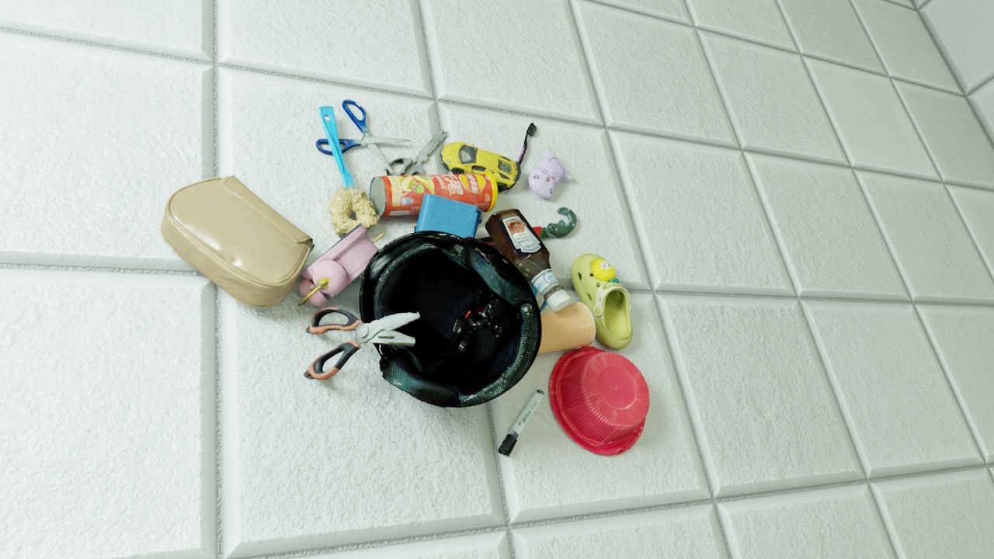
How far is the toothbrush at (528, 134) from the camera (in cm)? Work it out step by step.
Edges: (535, 125), (513, 184)
Actual size across the line of sight ≈ 12.5 cm
Size in pixels = √((535 - 513)² + (184 - 125)²) = 63 px
Focal length ≈ 710 px
Depth = focal length × actual size / size in pixels = 710 × 12.5 / 63 = 140.9 cm
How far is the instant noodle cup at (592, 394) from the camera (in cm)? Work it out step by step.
Edges: (596, 347), (596, 454)
Actual size across the line of sight ≈ 17.9 cm
Size in pixels = 454 - 347 = 107 px
Depth = focal length × actual size / size in pixels = 710 × 17.9 / 107 = 118.8 cm
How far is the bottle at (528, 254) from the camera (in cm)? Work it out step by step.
Edges: (494, 213), (568, 305)
Actual size across the line of sight ≈ 19.8 cm
Size in pixels = √((568 - 494)² + (305 - 213)²) = 118 px
Depth = focal length × actual size / size in pixels = 710 × 19.8 / 118 = 119.1 cm
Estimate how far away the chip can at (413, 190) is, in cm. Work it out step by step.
Edges: (368, 196), (497, 192)
Actual size across the line of sight ≈ 22.2 cm
Size in pixels = √((497 - 368)² + (196 - 192)²) = 129 px
Depth = focal length × actual size / size in pixels = 710 × 22.2 / 129 = 122.2 cm
